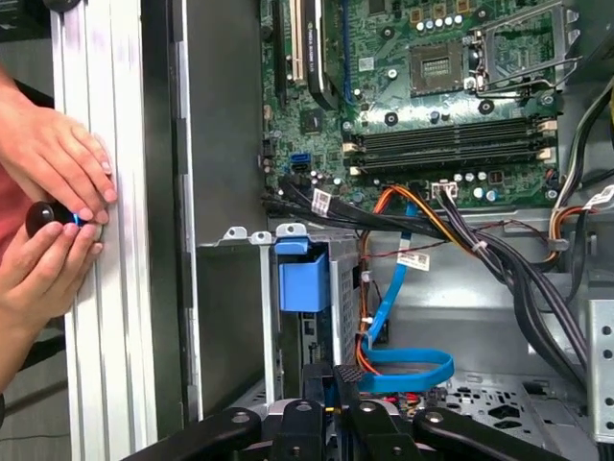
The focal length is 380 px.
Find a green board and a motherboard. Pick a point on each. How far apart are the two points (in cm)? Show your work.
Green board: at (380, 57), depth ≈ 33.3 cm
Motherboard: at (429, 96), depth ≈ 31.9 cm
Difference across the image ≈ 5.5 cm
Depth difference = 33.3 − 31.9 = 1.4 cm
Distance = √(difference across the image² + depth difference²) = √(5.5² + 1.4²) = 5.7 cm
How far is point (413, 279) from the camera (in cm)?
34.3
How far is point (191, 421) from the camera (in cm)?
21.8
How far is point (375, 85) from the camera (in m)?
0.334
